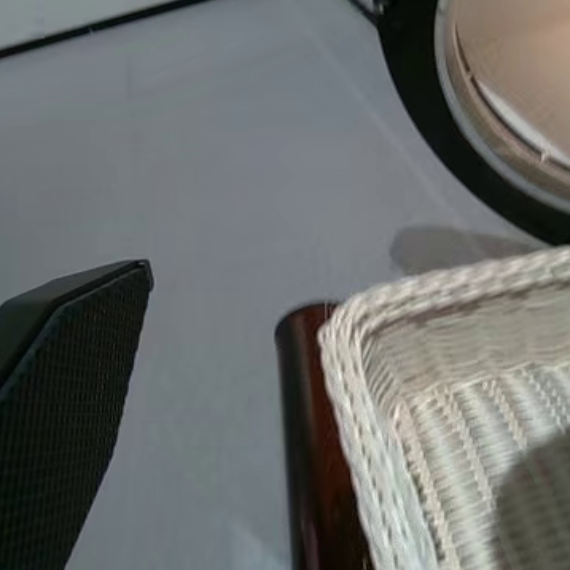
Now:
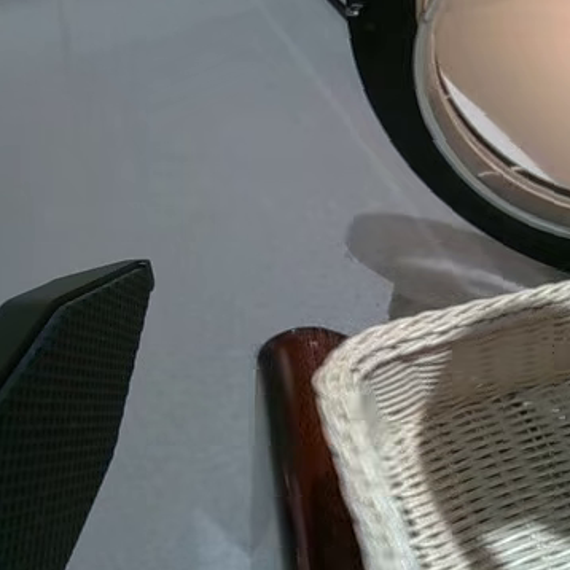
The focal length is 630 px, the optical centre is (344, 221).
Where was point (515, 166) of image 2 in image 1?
[543, 154]
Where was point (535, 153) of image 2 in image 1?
[565, 142]
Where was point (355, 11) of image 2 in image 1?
[381, 8]
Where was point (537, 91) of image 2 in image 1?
[561, 71]
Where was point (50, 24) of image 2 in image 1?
[115, 63]
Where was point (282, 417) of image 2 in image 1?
[296, 386]
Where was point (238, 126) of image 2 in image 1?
[286, 149]
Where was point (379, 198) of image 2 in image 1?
[425, 213]
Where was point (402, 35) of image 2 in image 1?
[428, 30]
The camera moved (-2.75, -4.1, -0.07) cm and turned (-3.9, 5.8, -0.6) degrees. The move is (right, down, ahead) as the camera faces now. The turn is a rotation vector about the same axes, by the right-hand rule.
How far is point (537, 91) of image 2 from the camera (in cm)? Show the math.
In image 1: (561, 71)
Lens distortion: small
Corrected for the turn = (561, 71) rotated by (3.9, -5.8, 0.6) degrees = (497, 32)
Disparity in y = 32 - 91 = -59 px
Pixels from centre = 32 - 221 = -189 px
Depth = (focal length · move down - pixels from centre · move ahead) / disparity = (630 · (-4.1) - (-189) · (-0.07)) / (-59) = (-2583 - 13.23) / (-59) = -2596.23 / (-59) = 44.0 cm
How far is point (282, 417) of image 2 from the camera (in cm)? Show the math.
In image 1: (296, 386)
Lens distortion: small
Corrected for the turn = (296, 386) rotated by (3.9, -5.8, 0.6) degrees = (231, 342)
Disparity in y = 342 - 417 = -75 px
Pixels from centre = 342 - 221 = 121 px
Depth = (focal length · move down - pixels from centre · move ahead) / disparity = (630 · (-4.1) - 121 · (-0.07)) / (-75) = (-2583 - (-8.47)) / (-75) = -2574.53 / (-75) = 34.3 cm
